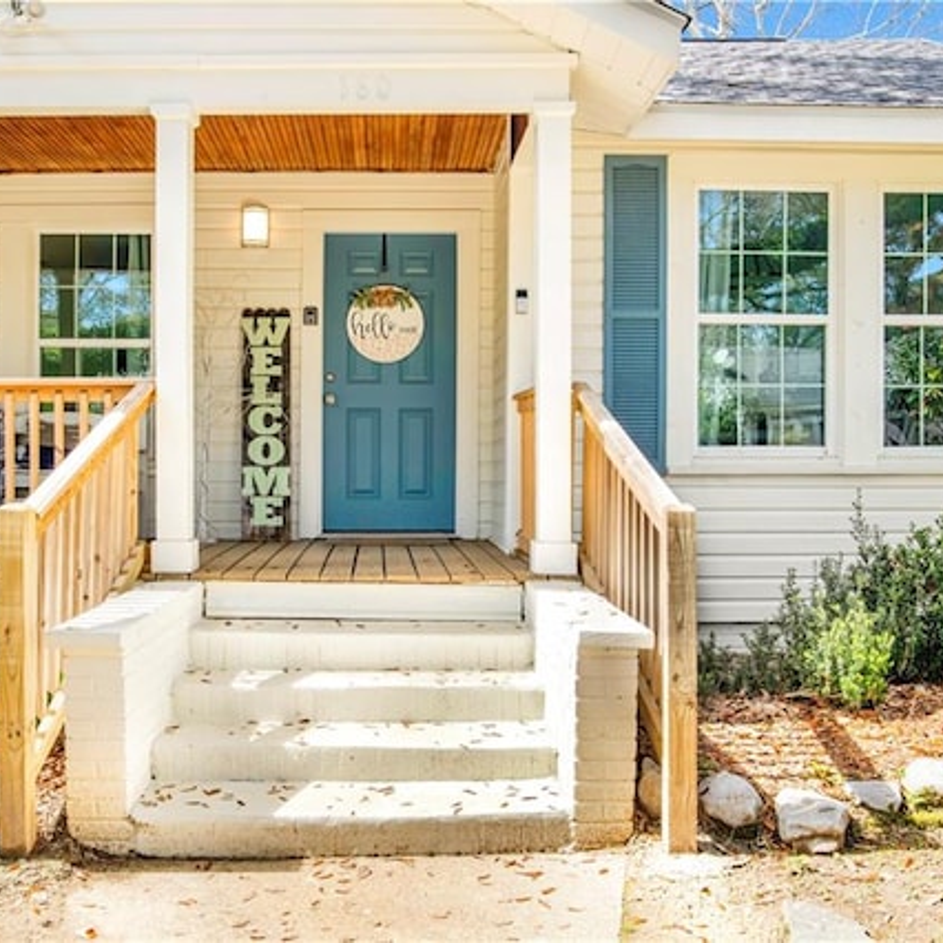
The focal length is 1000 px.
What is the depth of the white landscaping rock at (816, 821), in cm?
326.6
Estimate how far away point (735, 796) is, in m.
3.385
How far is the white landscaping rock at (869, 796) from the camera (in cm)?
350.2
